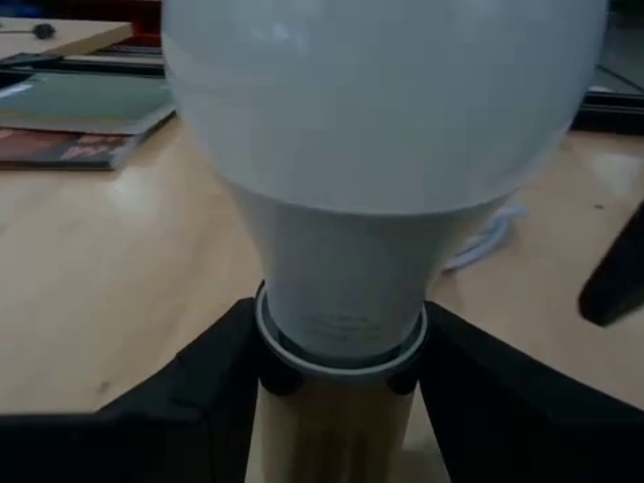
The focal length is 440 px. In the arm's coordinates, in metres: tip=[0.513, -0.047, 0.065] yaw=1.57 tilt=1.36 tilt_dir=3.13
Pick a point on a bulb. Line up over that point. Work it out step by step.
Bulb: pixel (376, 112)
Where the gripper would land: (316, 472)
Gap right in the image ≈ -0.003 m
Gap up in the image ≈ -0.030 m, ignoring height (the point only appears above the landing spot because of the viewpoint)
Image right, in the arm's axes = (cos(yaw), sin(yaw)) = (cos(1.57), sin(1.57)) = (0.001, 1.000)
Image up, in the arm's axes = (-sin(yaw), cos(yaw)) = (-1.000, 0.001)
Move = gap right · image right + gap up · image up = -0.003 · (0.001, 1.000) + (-0.030) · (-1.000, 0.001) = (0.030, -0.003) m
New position = tip + move = (0.513, -0.047) + (0.030, -0.003) = (0.543, -0.050) m
Distance to move = √(0.030² + (-0.003)²) = 0.030 m
Lined up to begin with (within 0.02 m)? 0.030 ≥ 0.02, so no
